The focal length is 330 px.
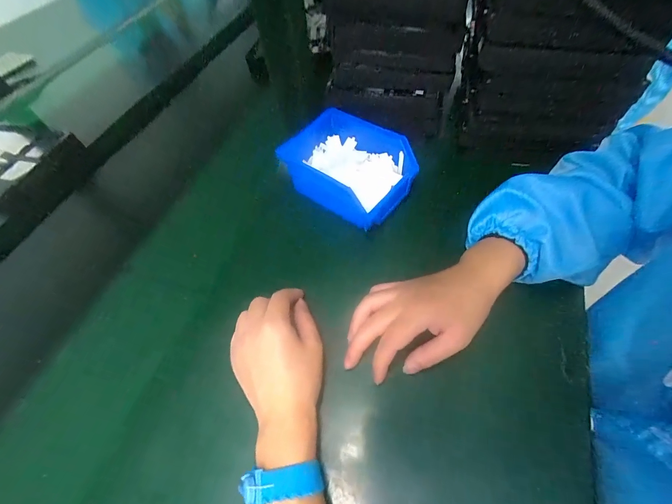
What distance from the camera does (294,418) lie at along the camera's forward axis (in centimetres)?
25.3

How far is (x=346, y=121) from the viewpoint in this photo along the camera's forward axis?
41.7 centimetres

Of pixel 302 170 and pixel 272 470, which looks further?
pixel 302 170

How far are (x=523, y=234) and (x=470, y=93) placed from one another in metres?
0.219

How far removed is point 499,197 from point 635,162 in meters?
0.118

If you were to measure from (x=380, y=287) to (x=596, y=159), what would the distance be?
0.251m

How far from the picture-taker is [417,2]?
25.6 centimetres

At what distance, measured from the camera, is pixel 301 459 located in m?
0.241

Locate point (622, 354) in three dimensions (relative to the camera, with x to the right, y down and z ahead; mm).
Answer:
(246, 88, 283)

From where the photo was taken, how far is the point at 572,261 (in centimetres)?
29.8

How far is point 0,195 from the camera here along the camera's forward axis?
1.587 feet

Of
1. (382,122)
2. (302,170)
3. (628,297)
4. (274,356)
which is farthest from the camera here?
(382,122)

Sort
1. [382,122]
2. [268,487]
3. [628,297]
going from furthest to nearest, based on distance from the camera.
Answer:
[382,122] → [628,297] → [268,487]

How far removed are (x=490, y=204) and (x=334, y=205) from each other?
0.573ft

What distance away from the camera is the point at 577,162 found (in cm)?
33.9

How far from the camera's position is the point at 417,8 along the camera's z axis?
0.870 ft

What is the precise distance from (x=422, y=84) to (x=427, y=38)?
8.9cm

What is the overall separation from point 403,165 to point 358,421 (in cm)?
28.5

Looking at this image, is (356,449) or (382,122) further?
(382,122)

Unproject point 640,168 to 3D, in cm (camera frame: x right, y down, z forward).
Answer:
(27.8, -7.6, 30.0)

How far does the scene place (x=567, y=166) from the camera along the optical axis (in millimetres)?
345

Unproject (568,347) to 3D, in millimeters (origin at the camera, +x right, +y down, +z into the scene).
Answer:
(222, 91, 315)

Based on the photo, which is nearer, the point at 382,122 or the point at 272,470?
the point at 272,470
